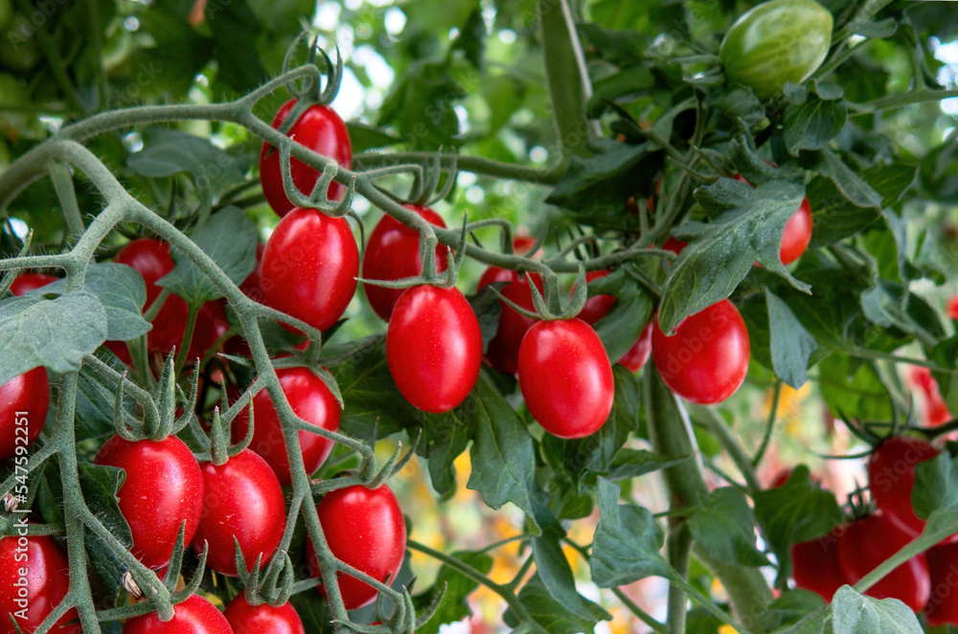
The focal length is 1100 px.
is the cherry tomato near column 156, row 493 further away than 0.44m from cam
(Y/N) N
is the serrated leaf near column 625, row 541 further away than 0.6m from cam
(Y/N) N
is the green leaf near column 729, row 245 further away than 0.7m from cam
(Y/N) N
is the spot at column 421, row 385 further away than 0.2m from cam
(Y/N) Y
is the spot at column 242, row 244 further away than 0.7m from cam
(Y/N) N
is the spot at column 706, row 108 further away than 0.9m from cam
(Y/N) N
